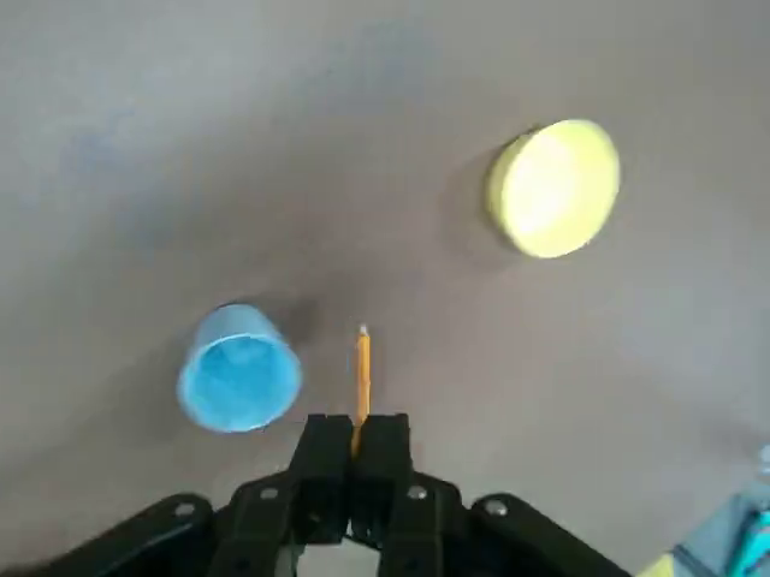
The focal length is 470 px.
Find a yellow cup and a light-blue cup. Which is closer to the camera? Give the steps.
Yellow cup: pixel (555, 179), depth ≈ 44.9 cm
Light-blue cup: pixel (242, 373), depth ≈ 38.6 cm
Compare the depths: 38.6 < 44.9
Answer: light-blue cup
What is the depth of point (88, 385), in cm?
36.1
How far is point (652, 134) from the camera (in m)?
0.479
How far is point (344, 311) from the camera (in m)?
0.419
